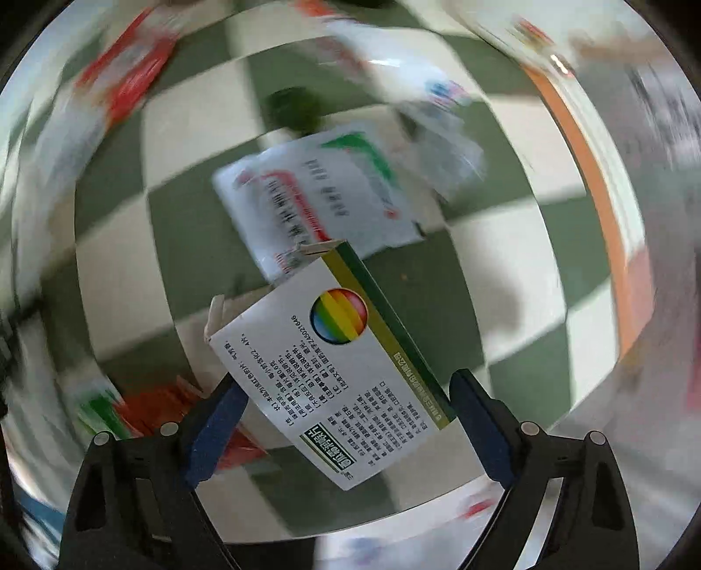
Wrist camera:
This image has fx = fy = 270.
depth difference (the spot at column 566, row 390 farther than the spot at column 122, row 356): 3.6 cm
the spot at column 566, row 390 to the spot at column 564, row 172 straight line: 17.2 cm
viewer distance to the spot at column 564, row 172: 14.2 cm
